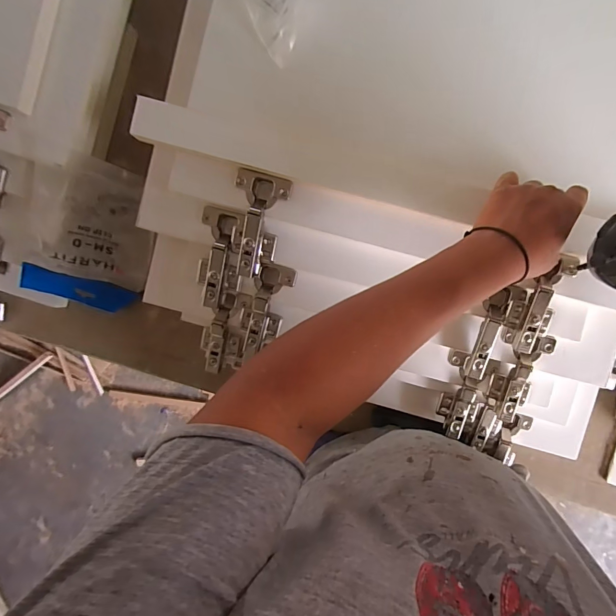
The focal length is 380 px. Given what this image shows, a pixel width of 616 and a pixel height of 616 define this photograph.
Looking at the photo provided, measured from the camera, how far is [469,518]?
258mm

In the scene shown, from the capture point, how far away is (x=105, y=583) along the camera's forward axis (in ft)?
0.554

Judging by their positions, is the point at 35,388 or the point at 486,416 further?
the point at 35,388

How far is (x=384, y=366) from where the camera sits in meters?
0.275

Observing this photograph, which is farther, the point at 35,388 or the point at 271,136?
the point at 35,388

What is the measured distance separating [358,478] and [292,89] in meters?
0.417

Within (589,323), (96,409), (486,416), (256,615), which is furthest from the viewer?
(96,409)

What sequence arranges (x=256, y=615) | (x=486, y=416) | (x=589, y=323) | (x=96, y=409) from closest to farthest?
1. (x=256, y=615)
2. (x=589, y=323)
3. (x=486, y=416)
4. (x=96, y=409)

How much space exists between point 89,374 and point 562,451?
4.888 feet

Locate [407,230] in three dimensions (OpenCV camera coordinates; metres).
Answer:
(0.110, -0.082, 0.402)

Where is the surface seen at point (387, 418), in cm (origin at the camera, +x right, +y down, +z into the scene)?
(11.1, 15.1, 49.7)

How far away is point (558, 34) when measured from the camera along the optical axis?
15.80 inches

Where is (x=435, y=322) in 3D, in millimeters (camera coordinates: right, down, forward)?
(102, 12, 285)

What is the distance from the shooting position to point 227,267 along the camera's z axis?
0.462 m

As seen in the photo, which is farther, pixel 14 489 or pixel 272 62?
pixel 14 489

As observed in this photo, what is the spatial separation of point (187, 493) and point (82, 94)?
0.479 metres

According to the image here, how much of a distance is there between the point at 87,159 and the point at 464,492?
54.1cm

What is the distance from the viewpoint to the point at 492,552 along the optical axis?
228 millimetres

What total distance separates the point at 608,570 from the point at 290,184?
1.754 metres

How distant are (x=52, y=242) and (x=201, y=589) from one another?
48.2 centimetres

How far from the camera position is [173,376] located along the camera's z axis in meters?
0.602

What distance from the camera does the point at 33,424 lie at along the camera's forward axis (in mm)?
1526

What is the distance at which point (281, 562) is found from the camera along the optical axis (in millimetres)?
214
